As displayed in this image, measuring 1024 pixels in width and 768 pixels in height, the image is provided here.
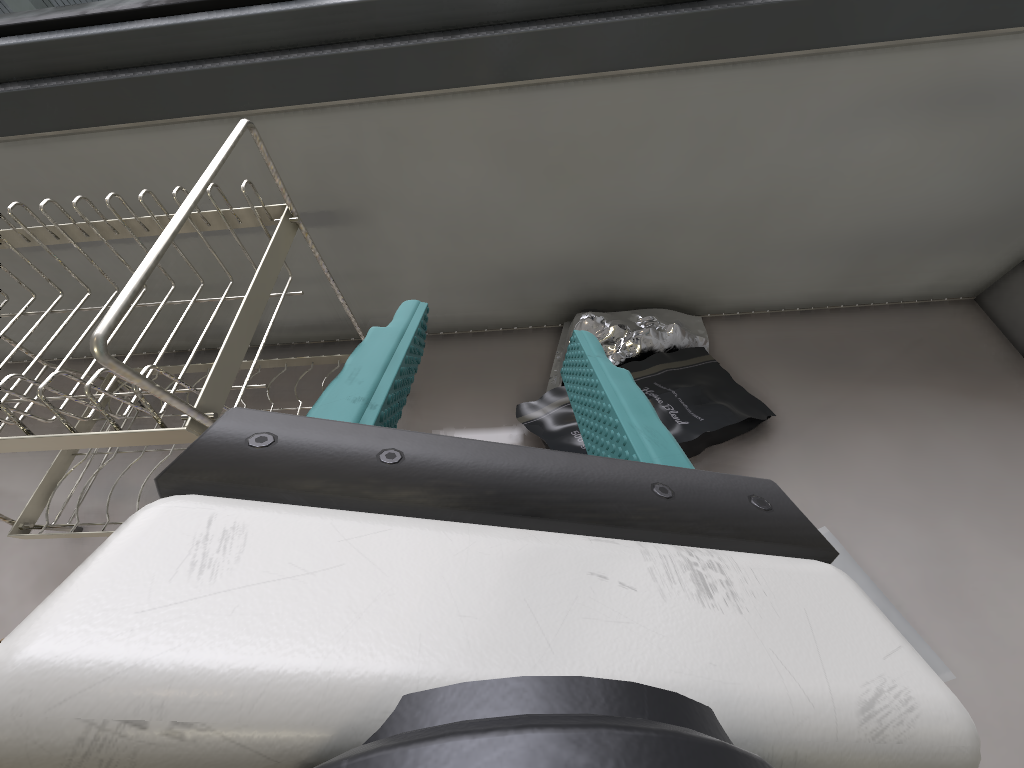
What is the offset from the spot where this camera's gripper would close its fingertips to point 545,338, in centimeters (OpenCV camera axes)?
(6.0, -5.2, 44.9)

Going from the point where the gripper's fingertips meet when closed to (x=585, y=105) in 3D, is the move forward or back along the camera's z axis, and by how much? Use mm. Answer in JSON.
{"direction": "forward", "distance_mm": 188}

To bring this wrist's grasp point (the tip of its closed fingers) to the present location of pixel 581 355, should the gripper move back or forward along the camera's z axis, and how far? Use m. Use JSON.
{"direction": "back", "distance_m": 0.022}

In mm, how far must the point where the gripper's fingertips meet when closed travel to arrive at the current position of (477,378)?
422

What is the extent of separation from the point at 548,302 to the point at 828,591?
0.56m

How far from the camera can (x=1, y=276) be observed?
539 millimetres

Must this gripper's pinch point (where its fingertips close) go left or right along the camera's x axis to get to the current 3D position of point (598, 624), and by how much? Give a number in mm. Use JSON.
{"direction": "right", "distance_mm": 17}

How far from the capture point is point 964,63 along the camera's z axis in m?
0.35

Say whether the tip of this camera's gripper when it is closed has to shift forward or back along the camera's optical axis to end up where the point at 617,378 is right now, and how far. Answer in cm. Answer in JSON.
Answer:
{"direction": "back", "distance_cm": 4.2}

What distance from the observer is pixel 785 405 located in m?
0.54

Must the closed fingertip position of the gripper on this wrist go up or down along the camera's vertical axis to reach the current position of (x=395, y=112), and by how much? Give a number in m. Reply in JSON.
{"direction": "up", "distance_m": 0.238}

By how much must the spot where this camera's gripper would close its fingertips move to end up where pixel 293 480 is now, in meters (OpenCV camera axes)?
(-0.026, 0.035, -0.126)

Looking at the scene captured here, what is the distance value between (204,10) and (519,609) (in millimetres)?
520

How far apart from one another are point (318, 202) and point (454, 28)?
230mm

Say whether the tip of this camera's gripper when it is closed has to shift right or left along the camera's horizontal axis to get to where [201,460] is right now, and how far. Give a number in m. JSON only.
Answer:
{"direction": "left", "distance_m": 0.040}

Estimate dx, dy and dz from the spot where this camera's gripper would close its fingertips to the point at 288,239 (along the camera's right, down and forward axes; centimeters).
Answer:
(-18.7, -10.4, 15.6)

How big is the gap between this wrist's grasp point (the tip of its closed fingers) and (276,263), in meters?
0.24

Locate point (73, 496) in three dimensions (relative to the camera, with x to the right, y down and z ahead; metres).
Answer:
(-0.621, 0.159, 0.558)

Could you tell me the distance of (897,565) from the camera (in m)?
0.43

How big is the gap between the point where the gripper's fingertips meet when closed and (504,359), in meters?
0.43
